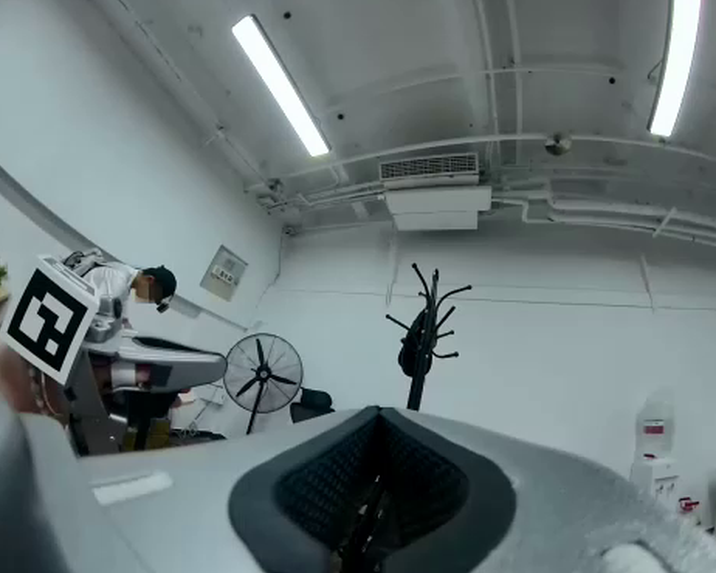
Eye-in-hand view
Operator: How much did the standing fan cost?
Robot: The photo can't show what the fan cost, so I can't tell.
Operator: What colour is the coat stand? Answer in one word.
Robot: Black
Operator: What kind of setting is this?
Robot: An indoor room with white walls
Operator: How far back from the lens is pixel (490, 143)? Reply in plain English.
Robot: The distance between the lens and pixel (490, 143) is 1.58 metres.
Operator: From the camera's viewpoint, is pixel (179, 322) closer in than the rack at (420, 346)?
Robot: No.
